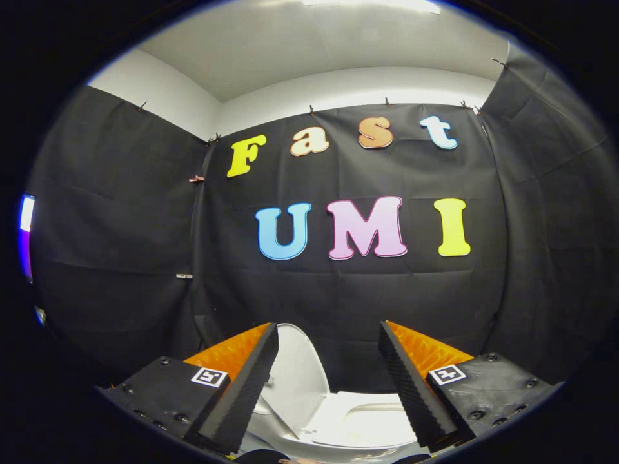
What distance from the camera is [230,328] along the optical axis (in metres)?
1.071

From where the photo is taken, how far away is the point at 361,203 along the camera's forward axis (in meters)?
1.013

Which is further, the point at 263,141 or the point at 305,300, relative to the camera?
the point at 263,141

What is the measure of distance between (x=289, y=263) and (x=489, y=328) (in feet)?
3.689

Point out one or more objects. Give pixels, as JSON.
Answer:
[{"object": "white glossy toilet seat", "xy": [363, 419]}, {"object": "white glossy smooth toilet lid", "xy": [296, 377]}]

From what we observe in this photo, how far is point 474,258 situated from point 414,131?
36.37 inches

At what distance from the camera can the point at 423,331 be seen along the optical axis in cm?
76.3

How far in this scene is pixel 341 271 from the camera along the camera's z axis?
942 mm

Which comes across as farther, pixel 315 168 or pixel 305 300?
pixel 315 168

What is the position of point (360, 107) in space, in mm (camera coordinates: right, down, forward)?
(344, -1050, 1264)

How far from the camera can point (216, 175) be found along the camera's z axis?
1351mm

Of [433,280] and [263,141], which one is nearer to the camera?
[433,280]

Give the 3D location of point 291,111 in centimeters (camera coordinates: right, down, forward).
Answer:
(-17.6, -115.9, 149.6)

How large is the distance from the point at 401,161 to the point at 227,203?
1.058 meters

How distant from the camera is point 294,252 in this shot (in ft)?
3.391

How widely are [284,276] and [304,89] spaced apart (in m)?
1.905

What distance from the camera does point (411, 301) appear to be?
81.4 cm

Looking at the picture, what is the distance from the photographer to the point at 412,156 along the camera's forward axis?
101.6 centimetres
